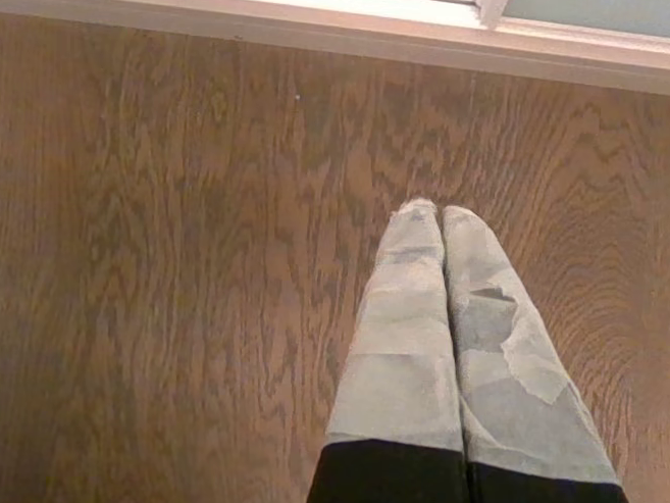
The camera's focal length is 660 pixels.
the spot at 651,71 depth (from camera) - 63 centimeters
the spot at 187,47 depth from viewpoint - 66 centimeters
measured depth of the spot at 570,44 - 60 centimeters
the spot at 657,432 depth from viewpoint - 63 centimeters
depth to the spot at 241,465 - 62 centimeters
